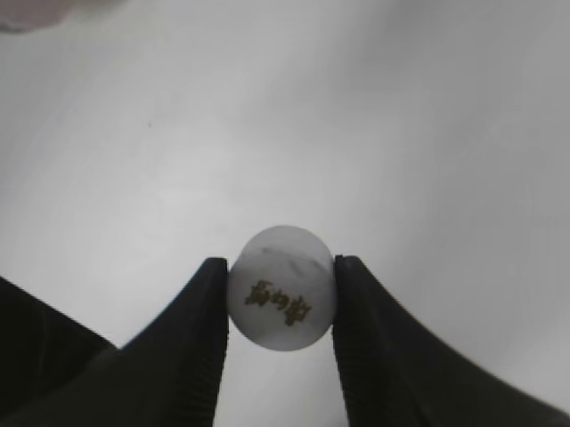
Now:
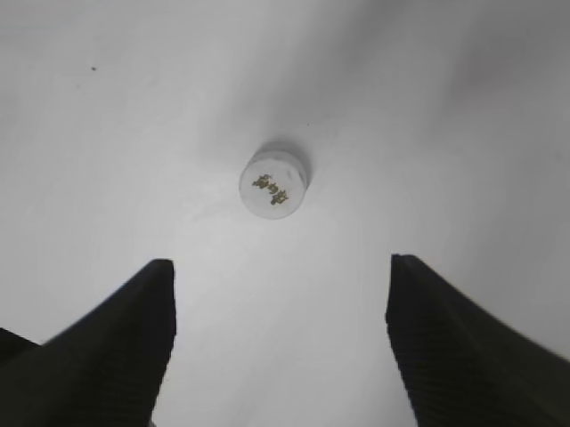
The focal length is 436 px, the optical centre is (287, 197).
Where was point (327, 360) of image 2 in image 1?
[277, 370]
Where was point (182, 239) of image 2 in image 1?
[191, 270]
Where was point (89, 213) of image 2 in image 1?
[128, 242]
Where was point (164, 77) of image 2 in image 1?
[203, 164]
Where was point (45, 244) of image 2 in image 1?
[89, 259]
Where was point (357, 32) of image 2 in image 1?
[332, 161]
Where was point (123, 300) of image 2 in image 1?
on the gripper
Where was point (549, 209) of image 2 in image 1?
[432, 287]
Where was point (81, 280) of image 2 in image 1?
[110, 289]
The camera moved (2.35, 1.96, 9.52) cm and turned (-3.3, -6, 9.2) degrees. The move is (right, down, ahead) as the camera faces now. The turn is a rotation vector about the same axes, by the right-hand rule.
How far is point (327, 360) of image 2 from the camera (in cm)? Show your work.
Same point in image 1: (277, 370)
Lens distortion: small
Without the rotation = (277, 370) rotated by (3.3, 6, -9.2) degrees = (348, 338)
Disparity in y = 338 − 360 = -22 px
Pixels from centre = 338 − 197 = 141 px
Depth = (focal length × move down − pixels from centre × move ahead) / disparity = (436 × 1.96 − 141 × 9.52) / (-22) = (854.56 − 1342.32) / (-22) = -487.76 / (-22) = 22.2 cm
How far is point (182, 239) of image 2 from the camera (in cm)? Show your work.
Same point in image 1: (191, 270)
Lens distortion: small
Without the rotation = (191, 270) rotated by (3.3, 6, -9.2) degrees = (249, 254)
Disparity in x = 249 − 182 = 67 px
Pixels from centre = 249 − 287 = -38 px
Depth = (focal length × move right − pixels from centre × move ahead) / disparity = (436 × 2.35 − (-38) × 9.52) / 67 = (1024.6 − (-361.76)) / 67 = 1386.36 / 67 = 20.7 cm
